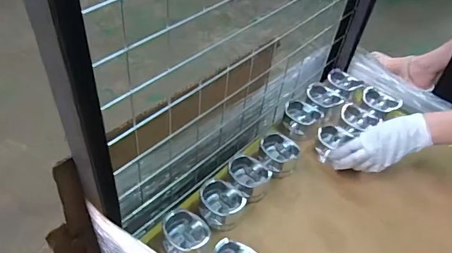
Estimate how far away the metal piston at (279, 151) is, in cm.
76.9
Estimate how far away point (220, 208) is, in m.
0.66
